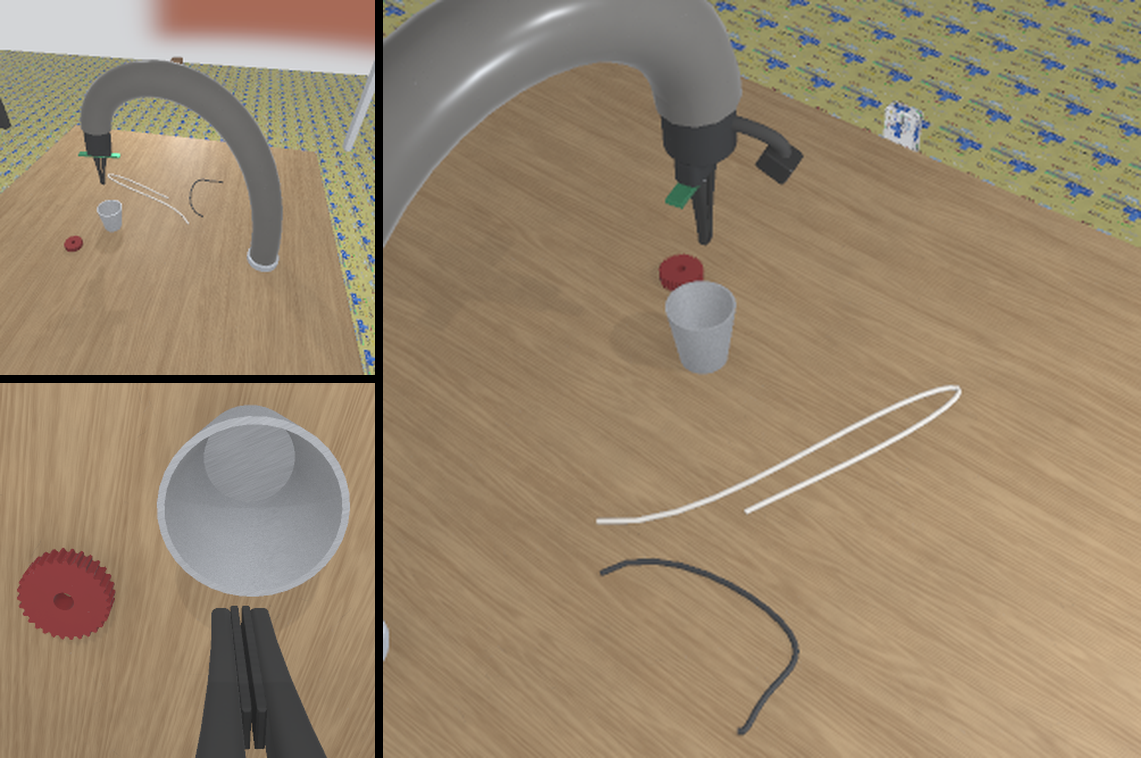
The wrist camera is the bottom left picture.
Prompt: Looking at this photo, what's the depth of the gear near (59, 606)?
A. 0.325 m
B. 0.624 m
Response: A. 0.325 m

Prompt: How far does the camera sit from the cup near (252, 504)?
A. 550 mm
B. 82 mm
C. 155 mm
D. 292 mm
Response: D. 292 mm

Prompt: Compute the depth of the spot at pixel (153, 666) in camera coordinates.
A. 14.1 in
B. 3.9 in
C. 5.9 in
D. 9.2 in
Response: A. 14.1 in

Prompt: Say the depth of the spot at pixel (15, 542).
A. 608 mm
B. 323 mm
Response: B. 323 mm

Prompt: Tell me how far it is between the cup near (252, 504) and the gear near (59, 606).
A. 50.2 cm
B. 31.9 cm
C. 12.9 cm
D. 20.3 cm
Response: C. 12.9 cm

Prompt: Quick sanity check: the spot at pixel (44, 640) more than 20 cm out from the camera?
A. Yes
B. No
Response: A. Yes

